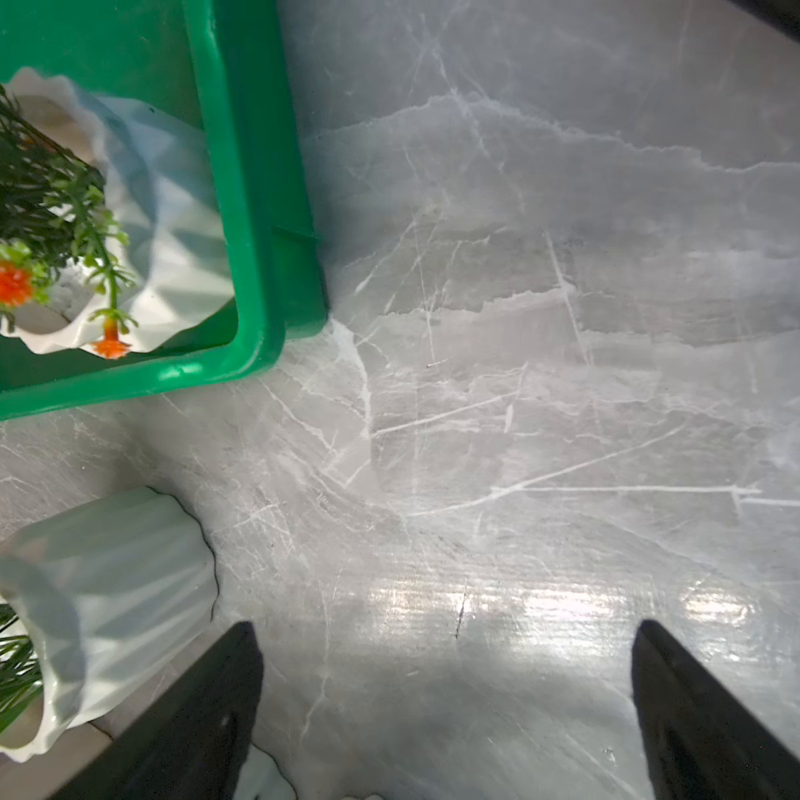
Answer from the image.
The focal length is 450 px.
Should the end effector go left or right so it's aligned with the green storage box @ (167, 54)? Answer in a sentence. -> Aligning the TCP with the green storage box requires a shift to the left.
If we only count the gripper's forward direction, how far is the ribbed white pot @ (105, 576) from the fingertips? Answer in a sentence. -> Depth-wise, along the approach, the ribbed white pot @ (105, 576) lies in front of the fingers by 82 mm.
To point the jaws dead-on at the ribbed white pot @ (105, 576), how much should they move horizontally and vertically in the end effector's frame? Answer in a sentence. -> The sideways and vertical offset from the gripper's axis to the ribbed white pot @ (105, 576) is 155 mm left and 73 mm down.
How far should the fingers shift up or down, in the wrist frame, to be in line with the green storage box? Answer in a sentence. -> In the end effector frame, the vertical misalignment between the approach axis and the green storage box is 127 mm up.
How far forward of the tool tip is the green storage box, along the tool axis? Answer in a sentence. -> The fingertips would come level with the green storage box after a forward move of 200 mm.
